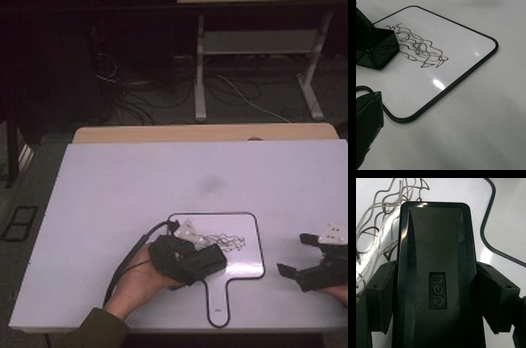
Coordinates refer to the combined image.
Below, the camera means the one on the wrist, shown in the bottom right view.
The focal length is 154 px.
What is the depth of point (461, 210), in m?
0.09
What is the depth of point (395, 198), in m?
0.14
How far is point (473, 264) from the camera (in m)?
0.08
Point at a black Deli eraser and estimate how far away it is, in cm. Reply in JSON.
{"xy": [435, 270], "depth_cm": 8.0}
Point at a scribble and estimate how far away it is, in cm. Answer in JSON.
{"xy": [366, 242], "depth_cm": 12.4}
